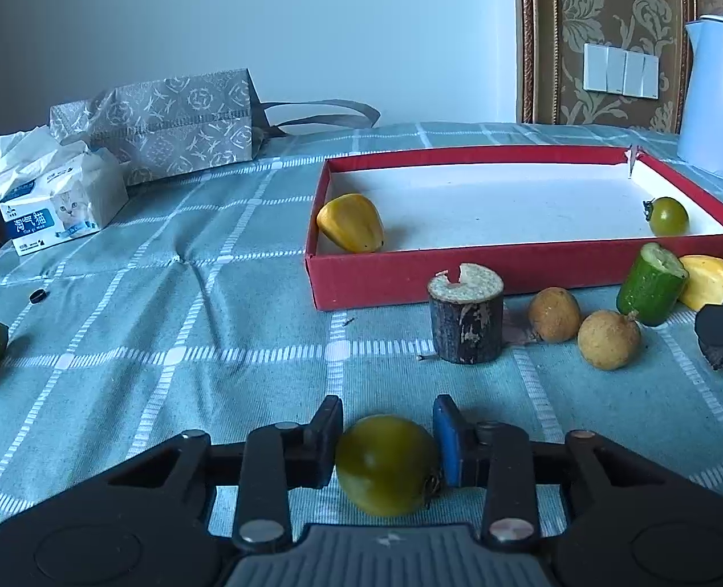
Need the camera-distance difference: the grey gift bag at (165, 123) minus the spot at (478, 565).
411 mm.
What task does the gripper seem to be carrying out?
Picking up a round green fruit
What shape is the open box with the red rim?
It is a shallow rectangle with low sides.
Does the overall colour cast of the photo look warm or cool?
The photo has a cool, bluish cast.
